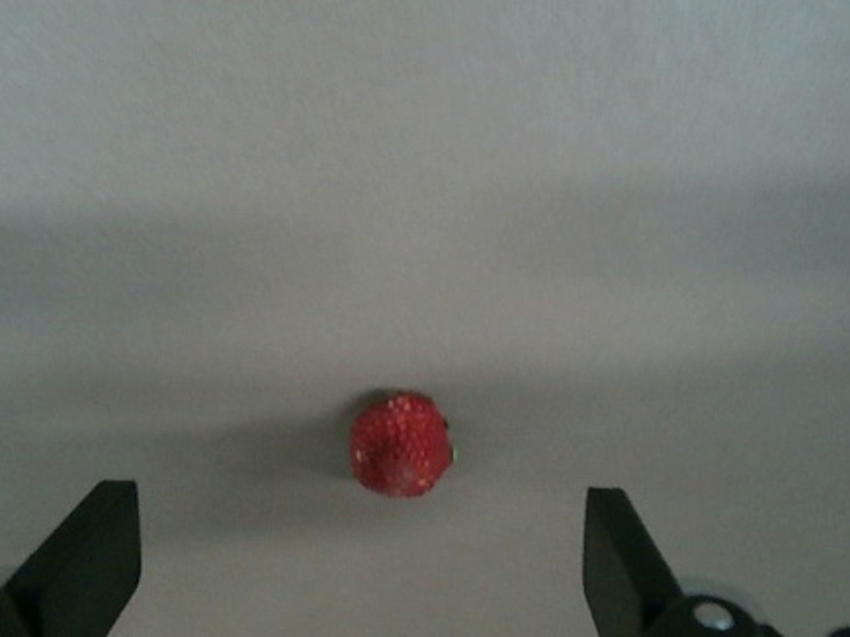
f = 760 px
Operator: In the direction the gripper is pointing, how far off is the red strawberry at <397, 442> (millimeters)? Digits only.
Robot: 48
